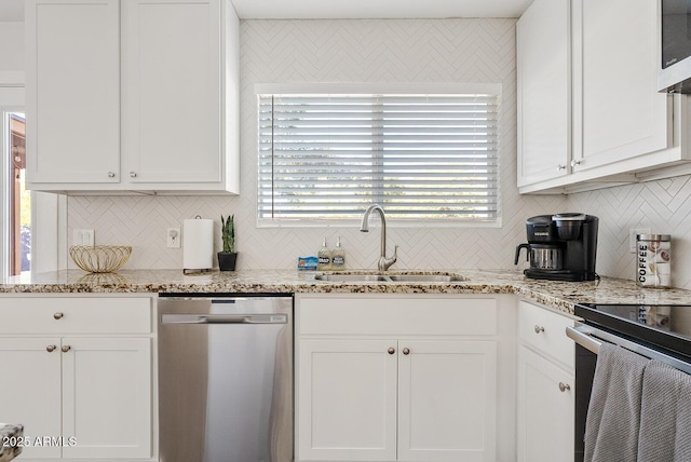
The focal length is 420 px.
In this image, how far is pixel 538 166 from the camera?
2.15m

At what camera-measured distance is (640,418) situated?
0.90 meters

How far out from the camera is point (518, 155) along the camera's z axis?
7.87 feet

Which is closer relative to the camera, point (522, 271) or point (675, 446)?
point (675, 446)

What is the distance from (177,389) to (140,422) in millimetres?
227

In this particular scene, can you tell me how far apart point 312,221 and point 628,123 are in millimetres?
1622

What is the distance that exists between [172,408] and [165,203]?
3.91 ft

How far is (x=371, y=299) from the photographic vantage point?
5.99ft

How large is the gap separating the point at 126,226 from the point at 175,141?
689 millimetres

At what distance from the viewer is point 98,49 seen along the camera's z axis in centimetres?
215

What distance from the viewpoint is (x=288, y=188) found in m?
2.54

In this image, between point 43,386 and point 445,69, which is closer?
point 43,386

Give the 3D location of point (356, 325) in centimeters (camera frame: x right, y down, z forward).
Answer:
(5, 41, 182)

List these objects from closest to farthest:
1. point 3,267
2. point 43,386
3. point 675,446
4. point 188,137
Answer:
point 675,446, point 43,386, point 188,137, point 3,267

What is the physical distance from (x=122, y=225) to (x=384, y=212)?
1.57 m

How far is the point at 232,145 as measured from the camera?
2.34m

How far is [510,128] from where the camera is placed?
2.50m

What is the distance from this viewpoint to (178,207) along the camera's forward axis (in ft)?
8.18

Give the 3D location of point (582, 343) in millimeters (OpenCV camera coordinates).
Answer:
(657, 313, 1161)

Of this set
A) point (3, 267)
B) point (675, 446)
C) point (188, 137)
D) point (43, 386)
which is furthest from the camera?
point (3, 267)

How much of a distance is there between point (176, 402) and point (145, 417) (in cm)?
16

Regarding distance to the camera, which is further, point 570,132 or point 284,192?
point 284,192

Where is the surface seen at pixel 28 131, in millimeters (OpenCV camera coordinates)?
(-1617, -510, 2139)
